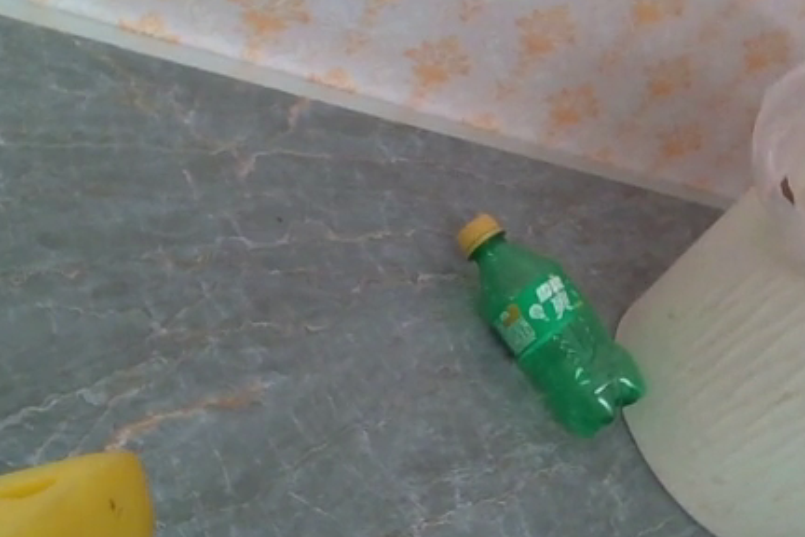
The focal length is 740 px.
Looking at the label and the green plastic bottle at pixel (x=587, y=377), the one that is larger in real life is the green plastic bottle.
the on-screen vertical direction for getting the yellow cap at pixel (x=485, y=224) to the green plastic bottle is down
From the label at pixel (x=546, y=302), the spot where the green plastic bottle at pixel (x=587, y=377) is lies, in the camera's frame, 25 millimeters right, 46 millimeters down and 9 millimeters back.
